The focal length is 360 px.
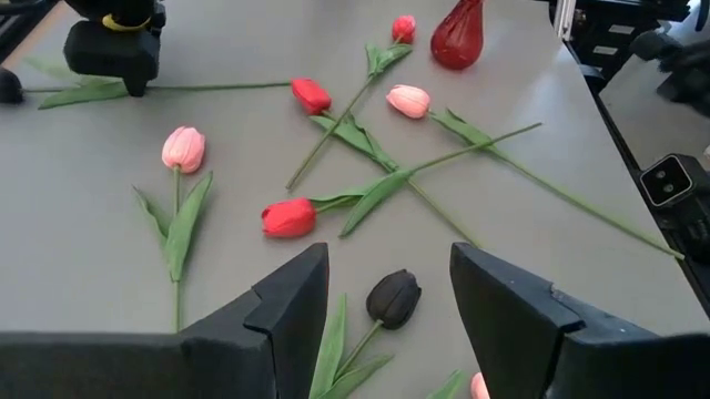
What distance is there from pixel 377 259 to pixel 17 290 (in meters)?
0.276

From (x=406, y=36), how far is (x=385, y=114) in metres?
0.146

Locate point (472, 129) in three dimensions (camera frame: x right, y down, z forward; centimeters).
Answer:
(12.6, -8.2, 39.6)

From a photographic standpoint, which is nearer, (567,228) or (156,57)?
(156,57)

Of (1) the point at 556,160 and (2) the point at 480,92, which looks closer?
(1) the point at 556,160

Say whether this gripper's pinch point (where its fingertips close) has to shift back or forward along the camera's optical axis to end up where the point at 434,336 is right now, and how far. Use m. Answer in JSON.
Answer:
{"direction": "forward", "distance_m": 0.173}

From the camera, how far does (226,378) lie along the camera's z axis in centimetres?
4.2

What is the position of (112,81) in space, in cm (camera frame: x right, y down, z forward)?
(-27.0, -13.4, 39.2)

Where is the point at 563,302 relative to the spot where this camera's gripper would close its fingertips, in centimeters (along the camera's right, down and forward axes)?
(2.9, 0.0, -4.1)

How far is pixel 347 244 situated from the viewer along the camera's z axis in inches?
12.51

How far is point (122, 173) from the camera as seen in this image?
13.09 inches

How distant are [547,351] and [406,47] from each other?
1.587 feet

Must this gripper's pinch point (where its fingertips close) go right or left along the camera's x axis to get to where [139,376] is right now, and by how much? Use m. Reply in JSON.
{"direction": "left", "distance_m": 0.032}

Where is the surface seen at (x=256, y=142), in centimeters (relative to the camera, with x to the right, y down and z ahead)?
(-10.4, -6.2, 37.0)

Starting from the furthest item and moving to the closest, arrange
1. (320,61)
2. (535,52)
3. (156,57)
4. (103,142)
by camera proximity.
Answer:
1. (535,52)
2. (320,61)
3. (103,142)
4. (156,57)

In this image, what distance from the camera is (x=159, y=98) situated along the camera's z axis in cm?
38.9

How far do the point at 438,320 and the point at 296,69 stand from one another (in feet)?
1.086

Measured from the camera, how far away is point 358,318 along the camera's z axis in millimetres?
283

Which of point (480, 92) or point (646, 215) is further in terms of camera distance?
point (480, 92)

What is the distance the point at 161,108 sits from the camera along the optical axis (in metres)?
0.382

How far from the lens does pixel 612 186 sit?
0.394 meters

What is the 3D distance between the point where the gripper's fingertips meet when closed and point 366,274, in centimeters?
19.9

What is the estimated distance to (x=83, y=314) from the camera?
0.261 meters

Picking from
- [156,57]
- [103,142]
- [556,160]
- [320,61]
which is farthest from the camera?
[320,61]

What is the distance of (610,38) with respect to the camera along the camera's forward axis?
665 millimetres

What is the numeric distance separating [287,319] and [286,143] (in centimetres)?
32.6

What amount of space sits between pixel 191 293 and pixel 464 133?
30.9cm
